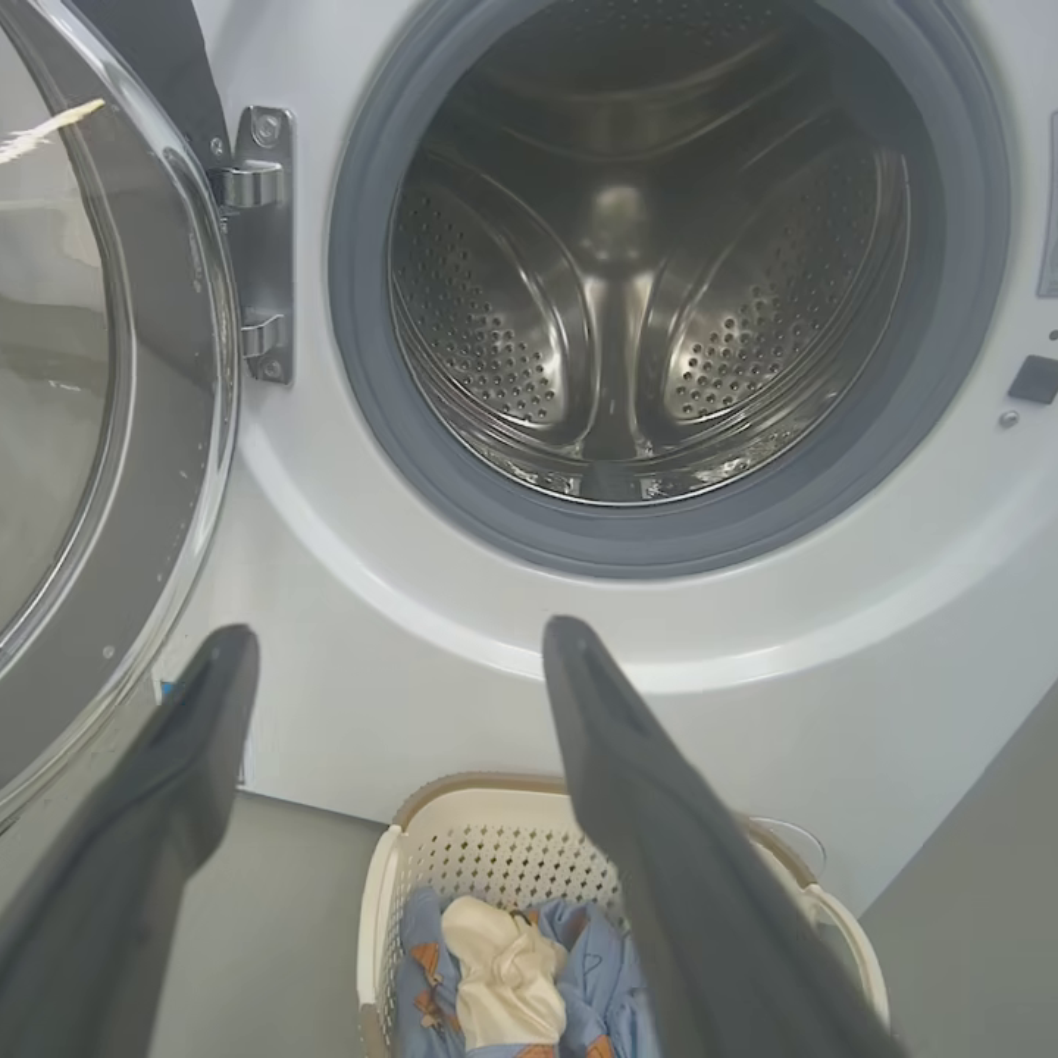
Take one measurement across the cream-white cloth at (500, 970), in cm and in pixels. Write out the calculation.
Physical span ≈ 6.3 cm
Opposite edges: (462, 973), (561, 966)
Span in the image = sqrt((561 - 462)^2 + (973 - 966)^2) = 99 px
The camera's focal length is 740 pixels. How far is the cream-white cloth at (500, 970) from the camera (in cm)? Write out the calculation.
Distance = focal length * physical span / span in the image = 740 * 6.3 / 99 = 47.1 cm
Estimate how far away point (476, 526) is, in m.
0.449
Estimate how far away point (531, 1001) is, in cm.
42.2
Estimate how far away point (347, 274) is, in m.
0.377
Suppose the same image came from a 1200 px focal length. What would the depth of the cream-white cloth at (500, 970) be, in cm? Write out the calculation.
Distance = focal length * physical span / span in the image = 1200 * 6.3 / 99 = 76.4 cm
